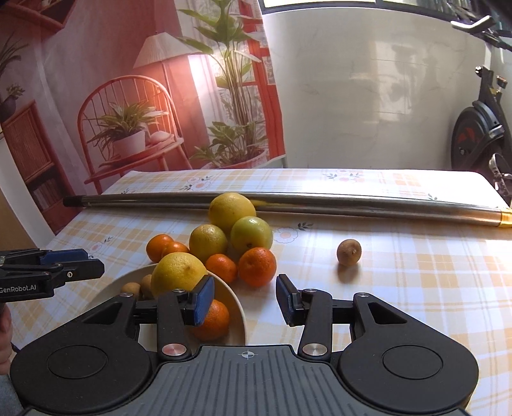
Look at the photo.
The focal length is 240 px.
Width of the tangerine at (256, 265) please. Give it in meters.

Close to 0.038 m.

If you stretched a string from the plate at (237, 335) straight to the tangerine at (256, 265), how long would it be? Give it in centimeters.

It comes to 7.1 cm.

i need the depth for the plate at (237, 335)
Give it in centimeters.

18.2 cm or so.

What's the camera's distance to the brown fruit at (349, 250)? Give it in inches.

I'd estimate 8.8 in.

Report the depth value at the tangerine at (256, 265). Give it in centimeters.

About 22.7 cm from the camera.

